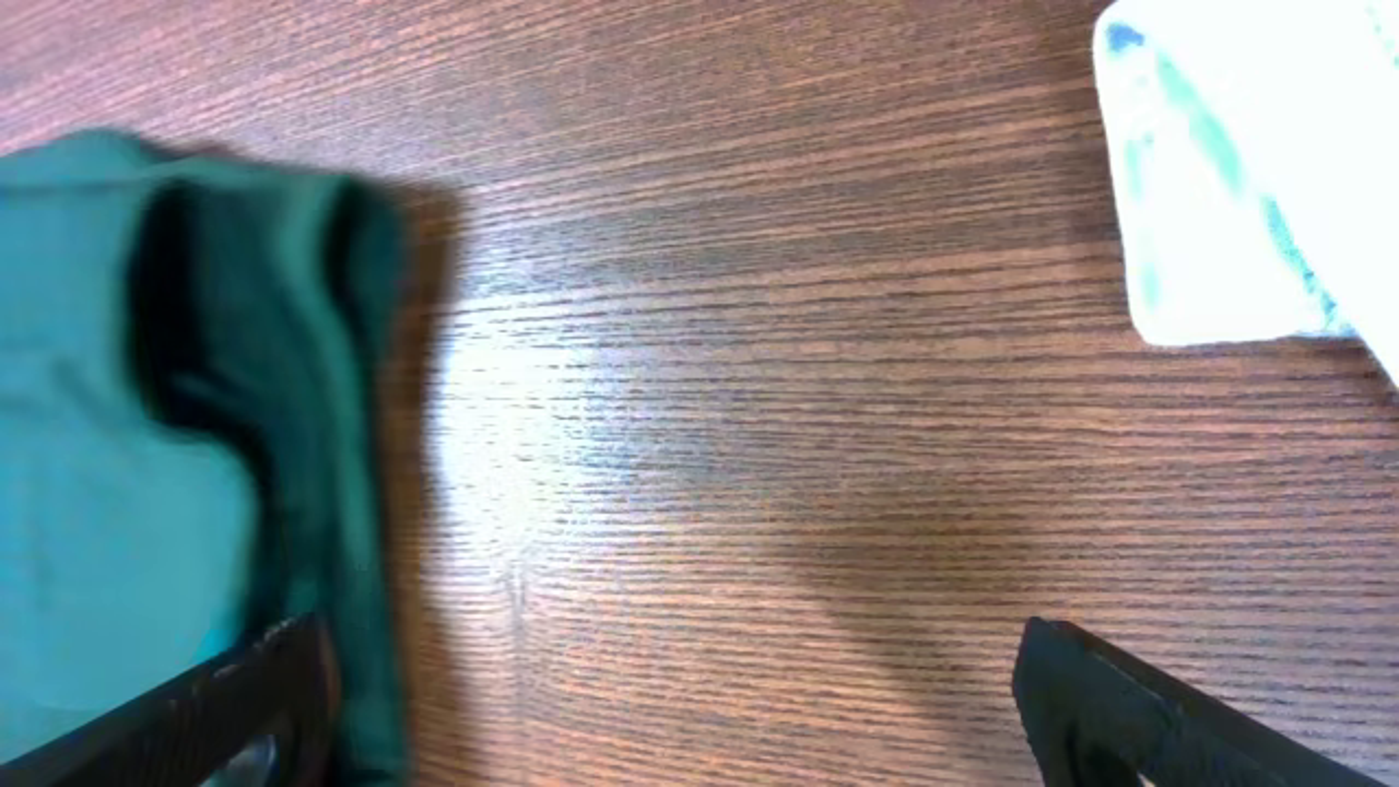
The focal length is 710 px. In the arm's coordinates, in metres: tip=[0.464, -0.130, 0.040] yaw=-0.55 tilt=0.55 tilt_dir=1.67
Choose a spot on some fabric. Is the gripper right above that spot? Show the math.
Fabric: pixel (1251, 127)
Spot straight below the gripper: (779, 567)
Error right in the image: about 0.069 m
Error up in the image: about 0.069 m
Image right, in the arm's axes = (cos(yaw), sin(yaw)) = (cos(-0.55), sin(-0.55)) = (0.853, -0.523)
Image up, in the arm's axes = (-sin(yaw), cos(yaw)) = (0.523, 0.853)
Move = error right * image right + error up * image up = 0.069 * (0.853, -0.523) + 0.069 * (0.523, 0.853) = (0.095, 0.023) m
Goal = tip + move = (0.464, -0.130) + (0.095, 0.023) = (0.559, -0.107) m
Distance to move = sqrt(0.095^2 + 0.023^2) = 0.098 m
Lined up (within 0.02 m)? 0.098 >= 0.02, so no
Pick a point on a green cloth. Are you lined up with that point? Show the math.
Green cloth: pixel (202, 272)
Spot straight below the gripper: (779, 567)
Error right in the image: about -0.158 m
Error up in the image: about 0.066 m
Image right, in the arm's axes = (cos(yaw), sin(yaw)) = (cos(-0.55), sin(-0.55)) = (0.853, -0.523)
Image up, in the arm's axes = (-sin(yaw), cos(yaw)) = (0.523, 0.853)
Move = error right * image right + error up * image up = -0.158 * (0.853, -0.523) + 0.066 * (0.523, 0.853) = (-0.100, 0.139) m
Goal = tip + move = (0.464, -0.130) + (-0.100, 0.139) = (0.364, 0.009) m
Distance to move = sqrt((-0.100)^2 + 0.139^2) = 0.171 m
Lined up (within 0.02 m)? 0.171 >= 0.02, so no
